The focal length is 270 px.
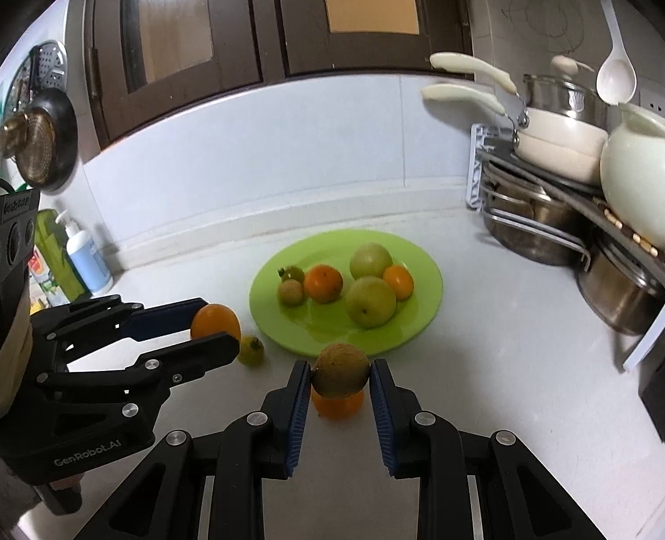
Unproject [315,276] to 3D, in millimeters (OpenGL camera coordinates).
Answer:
(-18, -7, -287)

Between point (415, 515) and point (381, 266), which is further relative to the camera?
point (381, 266)

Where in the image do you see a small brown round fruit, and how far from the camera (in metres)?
(340, 378), 0.107 metres

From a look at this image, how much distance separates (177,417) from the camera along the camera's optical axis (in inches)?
7.89

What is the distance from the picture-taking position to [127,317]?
0.126 meters

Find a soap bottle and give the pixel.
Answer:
(86,257)

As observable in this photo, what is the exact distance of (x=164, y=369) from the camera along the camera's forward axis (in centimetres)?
9.7

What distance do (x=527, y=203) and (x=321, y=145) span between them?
1.027 ft

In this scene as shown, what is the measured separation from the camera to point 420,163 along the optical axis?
1.423 feet

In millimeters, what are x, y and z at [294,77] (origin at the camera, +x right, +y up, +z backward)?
(-67, 333, -381)

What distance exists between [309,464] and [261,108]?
444mm

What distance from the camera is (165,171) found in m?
0.381

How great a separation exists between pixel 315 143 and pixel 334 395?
0.386m

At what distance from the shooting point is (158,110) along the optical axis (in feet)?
1.201

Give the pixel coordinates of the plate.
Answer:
[417, 265]

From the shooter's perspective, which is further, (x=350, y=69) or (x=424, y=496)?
(x=350, y=69)

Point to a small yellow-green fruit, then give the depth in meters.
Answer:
(252,350), 0.236 meters

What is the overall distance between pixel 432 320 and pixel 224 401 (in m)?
0.210

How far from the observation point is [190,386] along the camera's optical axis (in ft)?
0.752

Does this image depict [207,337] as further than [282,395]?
Yes

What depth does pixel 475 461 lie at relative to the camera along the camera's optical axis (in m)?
0.055
